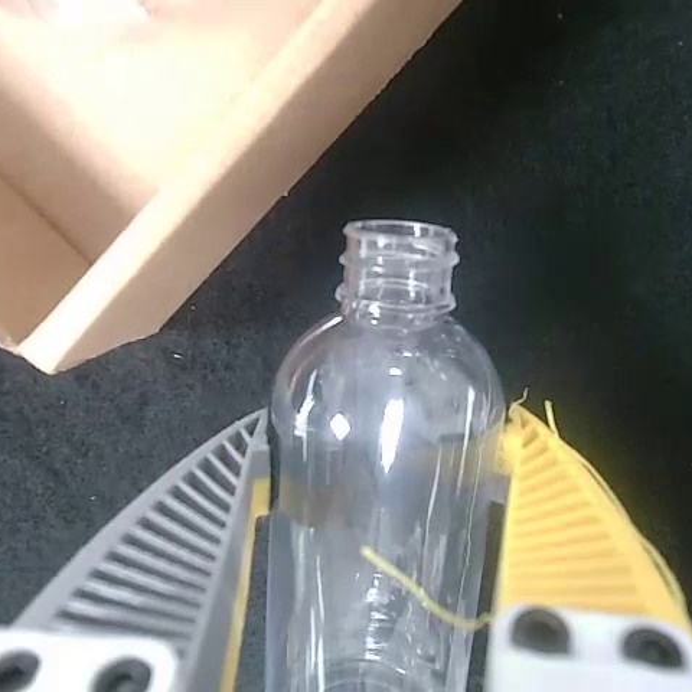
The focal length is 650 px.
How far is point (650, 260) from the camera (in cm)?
16.1
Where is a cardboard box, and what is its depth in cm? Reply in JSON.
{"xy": [98, 166], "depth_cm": 17.4}
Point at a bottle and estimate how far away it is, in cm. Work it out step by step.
Location: (387, 404)
Edge pixels: (275, 455), (494, 459)
Apparent size = sqrt((494 - 275)^2 + (459 - 455)^2) = 219 px
Physical size ≈ 4.0 cm
Distance = focal length * physical size / apparent size = 650 * 4.0 / 219 = 11.9 cm
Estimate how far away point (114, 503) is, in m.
0.186
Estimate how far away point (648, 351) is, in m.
0.164
